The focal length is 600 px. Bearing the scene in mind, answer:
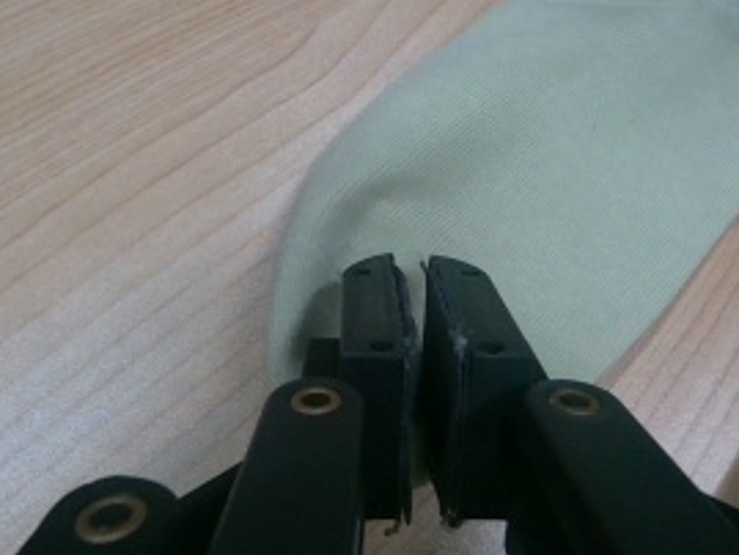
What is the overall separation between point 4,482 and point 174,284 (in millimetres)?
44

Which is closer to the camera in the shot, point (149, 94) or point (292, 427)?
point (292, 427)

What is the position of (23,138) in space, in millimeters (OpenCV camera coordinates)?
(-74, -30, 125)

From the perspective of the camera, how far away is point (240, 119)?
0.433ft

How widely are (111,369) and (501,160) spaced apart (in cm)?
8.2

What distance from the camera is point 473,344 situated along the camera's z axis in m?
0.075

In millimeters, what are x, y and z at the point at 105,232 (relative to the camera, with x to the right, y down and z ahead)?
(-53, -9, 117)

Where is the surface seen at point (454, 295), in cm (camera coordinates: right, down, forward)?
(1.2, 0.3, 8.7)

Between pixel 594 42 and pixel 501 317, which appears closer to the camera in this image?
pixel 501 317

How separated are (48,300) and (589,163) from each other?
10.8 cm

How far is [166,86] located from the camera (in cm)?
13.4

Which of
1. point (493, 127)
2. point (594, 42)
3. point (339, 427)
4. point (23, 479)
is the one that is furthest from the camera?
point (594, 42)

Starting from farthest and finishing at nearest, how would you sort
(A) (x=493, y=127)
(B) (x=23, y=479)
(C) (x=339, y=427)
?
1. (A) (x=493, y=127)
2. (B) (x=23, y=479)
3. (C) (x=339, y=427)

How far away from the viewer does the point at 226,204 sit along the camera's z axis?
0.122 m

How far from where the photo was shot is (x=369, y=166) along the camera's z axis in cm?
10.5

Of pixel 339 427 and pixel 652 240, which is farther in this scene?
pixel 652 240

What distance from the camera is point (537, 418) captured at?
0.220 feet

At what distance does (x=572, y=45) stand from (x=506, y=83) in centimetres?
2.5

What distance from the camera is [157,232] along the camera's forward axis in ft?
0.388

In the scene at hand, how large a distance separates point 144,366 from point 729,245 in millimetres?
122

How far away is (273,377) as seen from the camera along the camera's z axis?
10.5 cm

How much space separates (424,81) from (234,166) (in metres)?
0.043

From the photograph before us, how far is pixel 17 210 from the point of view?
0.118 metres
